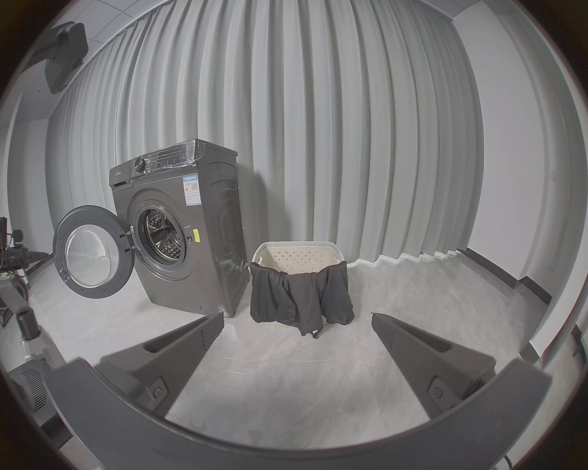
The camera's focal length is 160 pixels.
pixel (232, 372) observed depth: 49 cm.
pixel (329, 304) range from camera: 60 cm.
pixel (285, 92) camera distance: 86 cm.
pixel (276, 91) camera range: 83 cm.
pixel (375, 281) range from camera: 104 cm.
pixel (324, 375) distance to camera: 49 cm.
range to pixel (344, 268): 60 cm.
